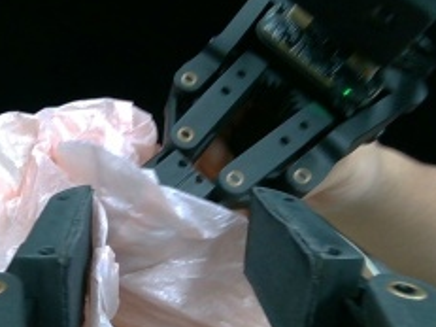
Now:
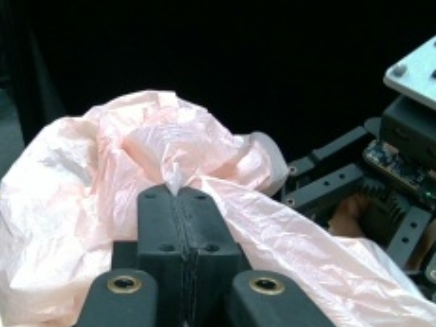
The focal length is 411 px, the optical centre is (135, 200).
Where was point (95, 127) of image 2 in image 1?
moved
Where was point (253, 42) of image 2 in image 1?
[158, 6]
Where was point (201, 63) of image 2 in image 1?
[101, 20]
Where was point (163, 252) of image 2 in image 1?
on the gripper
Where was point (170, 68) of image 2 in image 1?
[68, 21]
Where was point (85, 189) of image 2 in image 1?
moved
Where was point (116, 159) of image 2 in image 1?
moved
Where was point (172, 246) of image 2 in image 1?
on the gripper
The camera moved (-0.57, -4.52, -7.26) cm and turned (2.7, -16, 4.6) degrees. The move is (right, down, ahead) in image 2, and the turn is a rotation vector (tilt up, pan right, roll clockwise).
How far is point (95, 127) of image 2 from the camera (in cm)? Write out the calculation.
In image 1: it moved, so can't triangulate
Depth by eye ≈ 15.1 cm
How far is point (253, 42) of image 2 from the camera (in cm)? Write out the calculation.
In image 1: (158, 6)
Lens distortion: small
With the camera's turn undone = (158, 6) rotated by (-2.7, 16, -4.6) degrees = (260, 14)
Disparity in y = 14 − 42 = -28 px
Pixels from centre = 14 − 200 = -186 px
Depth = (focal length × move down − pixels from centre × move ahead) / disparity = (411 × (-4.52) − (-186) × (-7.26)) / (-28) = (-1857.72 − 1350.36) / (-28) = -3208.08 / (-28) = 114.6 cm
